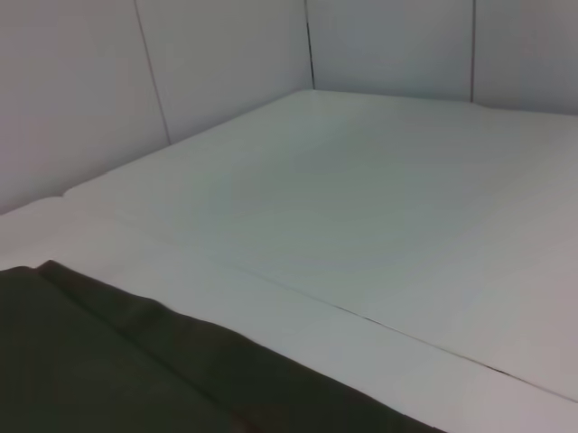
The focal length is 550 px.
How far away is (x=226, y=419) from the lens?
386 millimetres

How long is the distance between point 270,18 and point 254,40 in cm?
5.7

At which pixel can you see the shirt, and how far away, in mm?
[108, 361], 459 mm

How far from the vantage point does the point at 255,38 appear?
1054 millimetres

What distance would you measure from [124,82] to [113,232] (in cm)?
31.5

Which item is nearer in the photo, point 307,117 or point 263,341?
point 263,341

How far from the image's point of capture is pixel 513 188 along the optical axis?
64.6 centimetres

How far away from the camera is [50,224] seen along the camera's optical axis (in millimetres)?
739

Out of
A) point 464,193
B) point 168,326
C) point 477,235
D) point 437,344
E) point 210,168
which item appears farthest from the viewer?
point 210,168

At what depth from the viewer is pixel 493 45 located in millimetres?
867

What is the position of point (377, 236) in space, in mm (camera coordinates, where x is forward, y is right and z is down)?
(588, 89, 20)

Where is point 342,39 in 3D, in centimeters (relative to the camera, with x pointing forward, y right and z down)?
(107.0, 9.4, -34.9)

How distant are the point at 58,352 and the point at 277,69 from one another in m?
0.788

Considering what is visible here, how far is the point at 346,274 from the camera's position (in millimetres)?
529

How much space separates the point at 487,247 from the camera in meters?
0.540

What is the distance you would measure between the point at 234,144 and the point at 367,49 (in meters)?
0.328

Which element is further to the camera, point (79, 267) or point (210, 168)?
point (210, 168)

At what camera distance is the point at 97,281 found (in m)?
0.574
